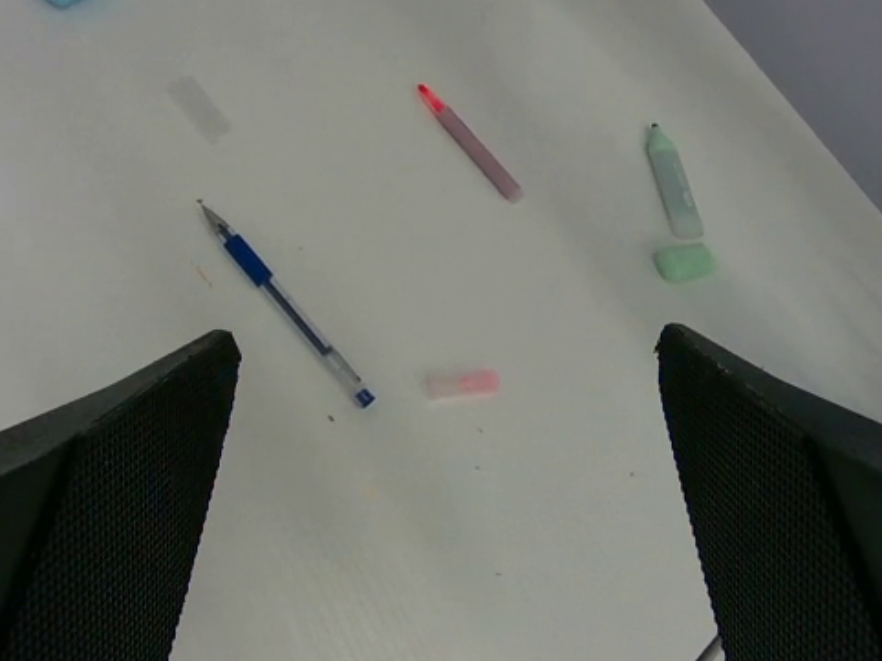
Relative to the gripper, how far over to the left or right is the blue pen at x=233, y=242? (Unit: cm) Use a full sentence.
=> Centering the tool tip on the blue pen at x=233, y=242 calls for a sideways translation of 11.2 centimetres left.
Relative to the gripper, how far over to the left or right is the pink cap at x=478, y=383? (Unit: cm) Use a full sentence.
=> Centering the tool tip on the pink cap at x=478, y=383 calls for a sideways translation of 1.8 centimetres right.
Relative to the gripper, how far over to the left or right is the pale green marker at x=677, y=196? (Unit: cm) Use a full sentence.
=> Centering the tool tip on the pale green marker at x=677, y=196 calls for a sideways translation of 17.3 centimetres right.
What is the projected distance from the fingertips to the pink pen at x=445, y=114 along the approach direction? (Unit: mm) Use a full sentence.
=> Projected onto the approach axis, the distance from the fingertips to the pink pen at x=445, y=114 comes to 302 millimetres.
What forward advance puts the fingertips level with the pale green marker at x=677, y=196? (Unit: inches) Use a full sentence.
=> The approach depth from the fingertips to the pale green marker at x=677, y=196 is about 11.6 inches.
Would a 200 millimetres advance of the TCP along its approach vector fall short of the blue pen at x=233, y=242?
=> no
